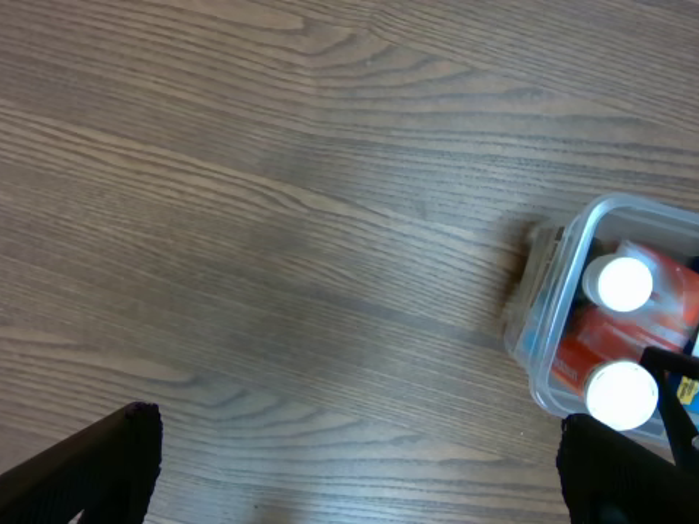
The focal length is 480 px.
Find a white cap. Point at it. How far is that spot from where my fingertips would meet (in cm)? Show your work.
Where the fingertips would meet: pixel (354, 430), depth ≈ 9.5 cm
White cap: pixel (621, 393), depth ≈ 23.0 cm
Ahead = object depth - fingertip depth = 23.0 - 9.5 = 13.5 cm
Right of the fingertips ≈ 12.9 cm
Down from the fingertips ≈ 3.0 cm
Total distance = sqrt(ahead^2 + right^2 + down^2) = sqrt(13.5^2 + 12.9^2 + 3.0^2) = 18.9 cm
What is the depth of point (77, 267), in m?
0.36
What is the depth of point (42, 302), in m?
0.36
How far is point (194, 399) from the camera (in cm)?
36.9
